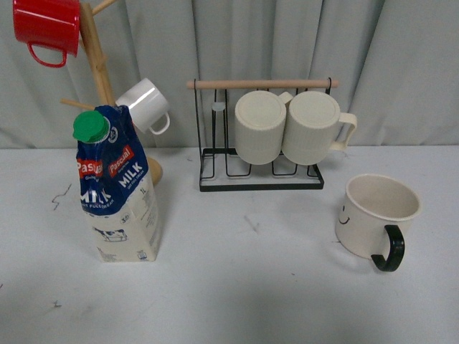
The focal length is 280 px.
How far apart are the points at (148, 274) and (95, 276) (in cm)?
7.6
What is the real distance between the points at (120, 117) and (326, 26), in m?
0.35
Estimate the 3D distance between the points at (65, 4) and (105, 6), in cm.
5.0
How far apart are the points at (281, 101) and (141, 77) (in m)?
0.26
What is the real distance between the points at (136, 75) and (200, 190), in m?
0.24
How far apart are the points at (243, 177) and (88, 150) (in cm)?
30.9
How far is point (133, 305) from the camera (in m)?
0.34
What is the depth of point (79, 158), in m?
0.28
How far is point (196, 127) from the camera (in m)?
0.51
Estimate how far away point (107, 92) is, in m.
0.43
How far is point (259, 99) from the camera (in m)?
0.43
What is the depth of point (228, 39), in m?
0.48
